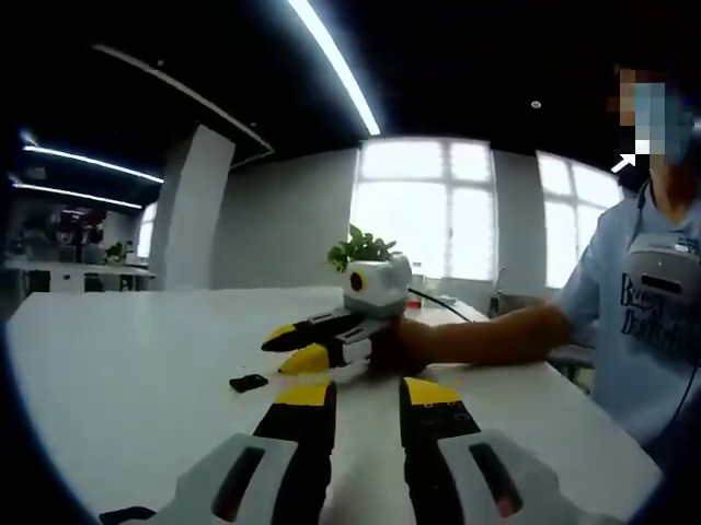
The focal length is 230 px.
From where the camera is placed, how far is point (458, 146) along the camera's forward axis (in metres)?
2.08

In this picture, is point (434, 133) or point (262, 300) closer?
point (262, 300)

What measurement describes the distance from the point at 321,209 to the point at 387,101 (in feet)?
4.62

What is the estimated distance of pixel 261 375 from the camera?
0.23m

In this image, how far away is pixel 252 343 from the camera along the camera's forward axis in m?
0.33

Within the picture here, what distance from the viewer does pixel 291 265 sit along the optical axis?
2574 mm

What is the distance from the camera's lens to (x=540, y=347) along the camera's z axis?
0.26 m

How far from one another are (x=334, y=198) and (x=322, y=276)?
0.87m

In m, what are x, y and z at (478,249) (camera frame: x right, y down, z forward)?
(1.142, -0.229, 2.028)

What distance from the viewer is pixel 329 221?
246.9 cm

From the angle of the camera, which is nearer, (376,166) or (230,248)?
(376,166)

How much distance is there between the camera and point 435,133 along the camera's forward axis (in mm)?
2120

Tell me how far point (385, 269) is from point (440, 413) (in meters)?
0.21

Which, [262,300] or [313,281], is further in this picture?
[313,281]

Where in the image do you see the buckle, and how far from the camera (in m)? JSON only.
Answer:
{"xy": [249, 383], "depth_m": 0.203}

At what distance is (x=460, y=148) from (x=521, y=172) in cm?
71.6

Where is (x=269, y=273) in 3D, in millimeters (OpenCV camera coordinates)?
(-1085, 4, 2662)

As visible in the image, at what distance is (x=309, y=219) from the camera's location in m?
2.54
